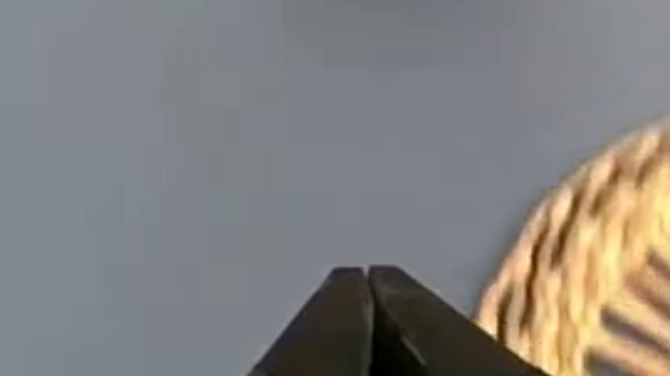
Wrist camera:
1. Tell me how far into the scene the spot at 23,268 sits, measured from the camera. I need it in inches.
8.2 in
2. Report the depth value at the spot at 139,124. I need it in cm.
24.0 cm
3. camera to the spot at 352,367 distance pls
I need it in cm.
7.5 cm
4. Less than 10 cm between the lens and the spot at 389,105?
no
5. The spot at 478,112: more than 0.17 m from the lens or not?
yes
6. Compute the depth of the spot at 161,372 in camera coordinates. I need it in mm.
202 mm
